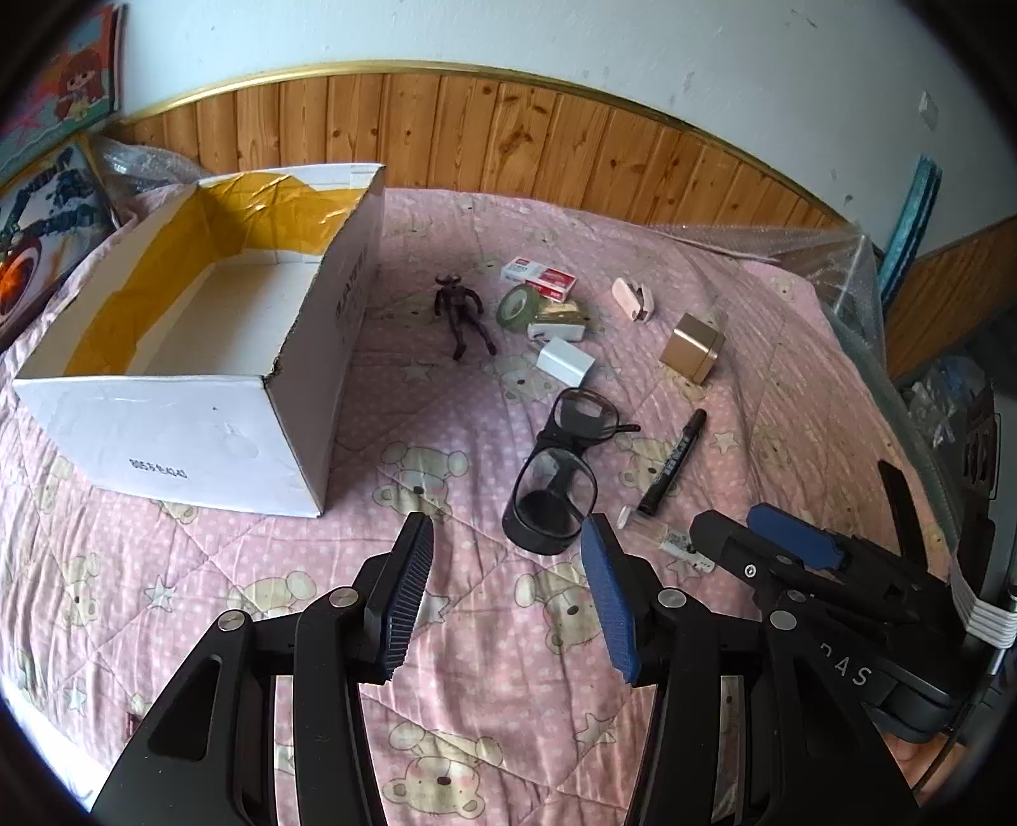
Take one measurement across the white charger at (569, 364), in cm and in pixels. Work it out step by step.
Physical size ≈ 4.4 cm
Edges: (541, 348), (586, 375)
Apparent size = √((586 - 541)² + (375 - 348)²) = 52 px
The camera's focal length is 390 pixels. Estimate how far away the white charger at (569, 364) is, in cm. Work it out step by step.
Distance = focal length × physical size / apparent size = 390 × 4.4 / 52 = 33.0 cm
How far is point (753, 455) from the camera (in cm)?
31.7
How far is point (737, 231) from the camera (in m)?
0.626
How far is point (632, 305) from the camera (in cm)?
41.4
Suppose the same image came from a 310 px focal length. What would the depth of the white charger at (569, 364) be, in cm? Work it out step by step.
Distance = focal length × physical size / apparent size = 310 × 4.4 / 52 = 26.2 cm
